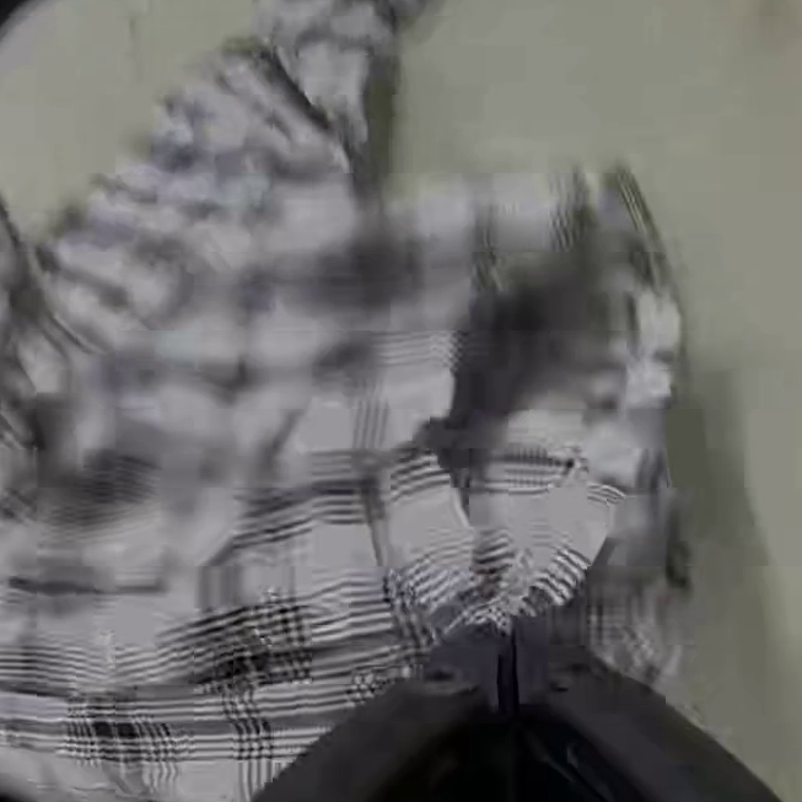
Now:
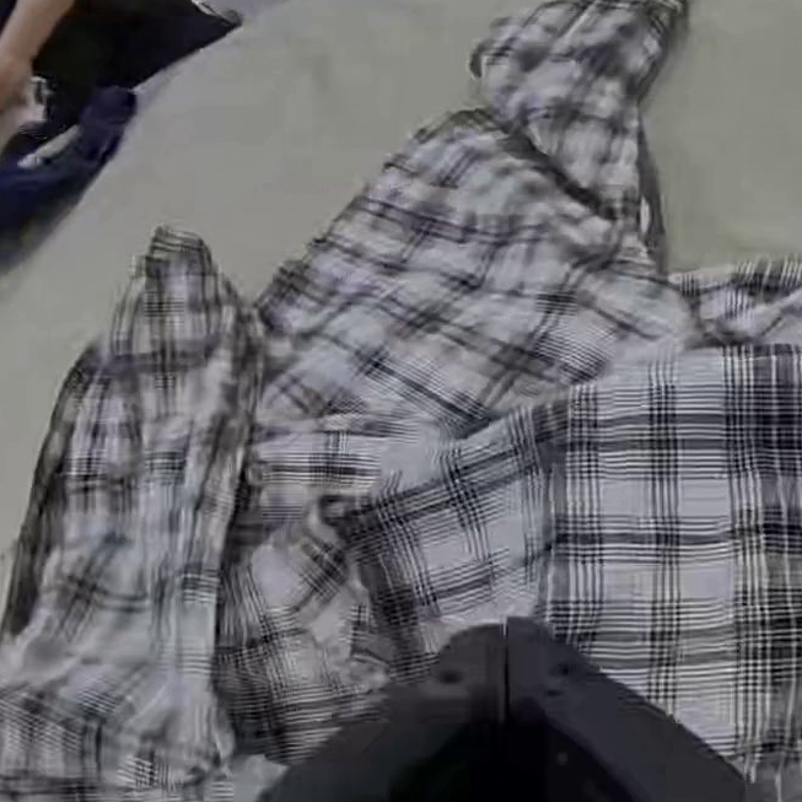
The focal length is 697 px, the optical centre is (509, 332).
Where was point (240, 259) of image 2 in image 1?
[32, 205]
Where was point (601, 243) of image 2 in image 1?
[310, 158]
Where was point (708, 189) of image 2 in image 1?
[455, 112]
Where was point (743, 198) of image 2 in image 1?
[489, 120]
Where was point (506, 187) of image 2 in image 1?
[248, 112]
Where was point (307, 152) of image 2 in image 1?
[108, 98]
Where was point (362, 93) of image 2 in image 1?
[165, 36]
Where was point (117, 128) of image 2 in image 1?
out of view
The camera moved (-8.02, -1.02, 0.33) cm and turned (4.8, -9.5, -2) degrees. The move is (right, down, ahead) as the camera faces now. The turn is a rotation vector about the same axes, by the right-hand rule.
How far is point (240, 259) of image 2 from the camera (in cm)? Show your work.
In image 1: (32, 205)
Lens distortion: too large to triangulate
Estimated depth ≈ 55.5 cm
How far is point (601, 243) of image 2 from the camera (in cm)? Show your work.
In image 1: (310, 158)
Lens distortion: small
With the camera's turn undone = (310, 158) rotated by (-4.8, 9.5, 2) degrees = (438, 219)
Parallax in x = 438 - 601 = -163 px
Pixels from centre = 438 - 509 = -71 px
Depth = (focal length × move right - pixels from centre × move ahead) / parallax = (697 × (-8.02) - (-71) × 0.33) / (-163) = (-5589.94 - (-23.43)) / (-163) = -5566.51 / (-163) = 34.2 cm
